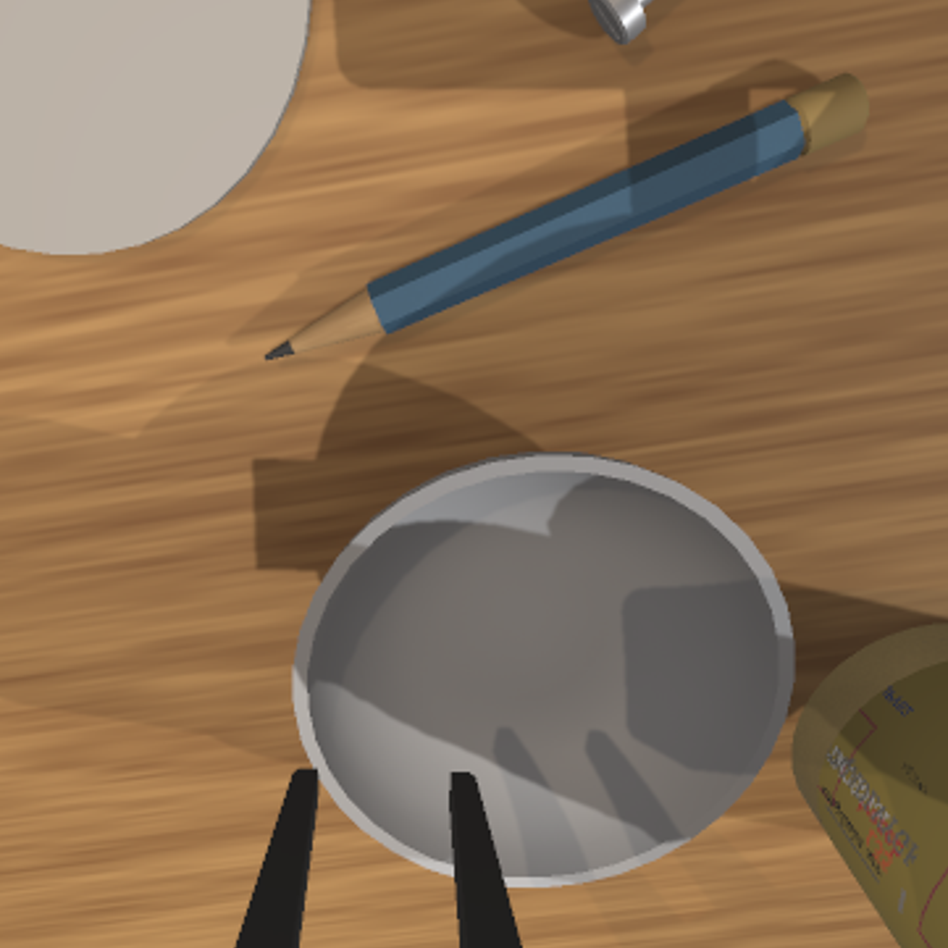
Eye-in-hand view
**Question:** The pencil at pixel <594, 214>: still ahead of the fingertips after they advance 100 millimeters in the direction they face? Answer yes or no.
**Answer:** no

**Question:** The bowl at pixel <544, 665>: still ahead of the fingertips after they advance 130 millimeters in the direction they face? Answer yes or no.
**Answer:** no

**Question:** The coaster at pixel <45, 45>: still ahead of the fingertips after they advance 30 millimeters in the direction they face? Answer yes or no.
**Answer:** yes

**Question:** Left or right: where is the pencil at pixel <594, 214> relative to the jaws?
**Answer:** Right, that's it.

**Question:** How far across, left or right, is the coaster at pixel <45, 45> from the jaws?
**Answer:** It's 6.3 centimeters to the left.

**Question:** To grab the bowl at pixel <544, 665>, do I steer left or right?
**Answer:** For the bowl at pixel <544, 665>, it's right.

